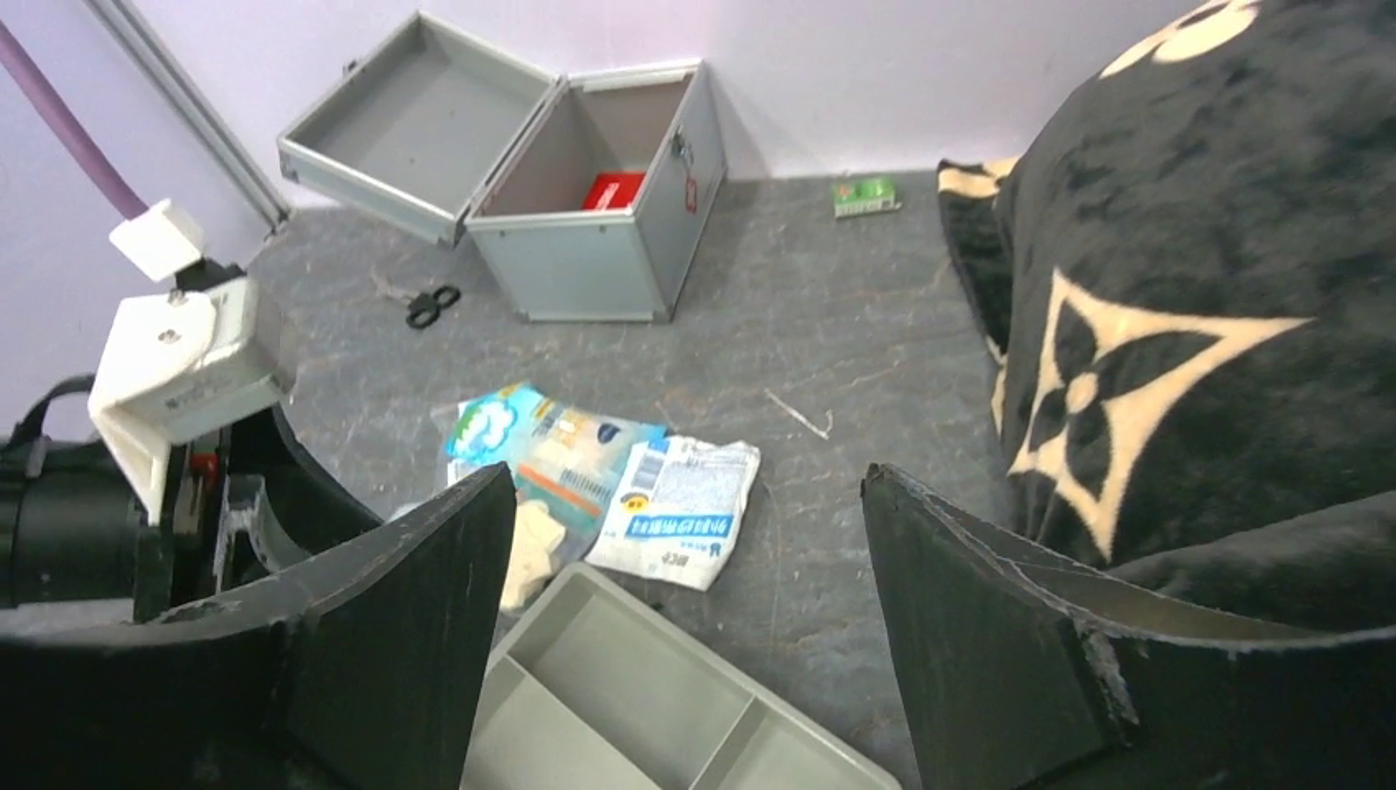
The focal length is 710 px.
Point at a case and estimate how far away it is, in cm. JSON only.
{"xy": [463, 140], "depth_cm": 70.3}
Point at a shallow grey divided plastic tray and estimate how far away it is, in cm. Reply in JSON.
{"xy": [618, 708], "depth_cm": 42.3}
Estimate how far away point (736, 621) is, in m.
0.444
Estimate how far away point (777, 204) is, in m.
0.716
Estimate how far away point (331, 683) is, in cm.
7.4
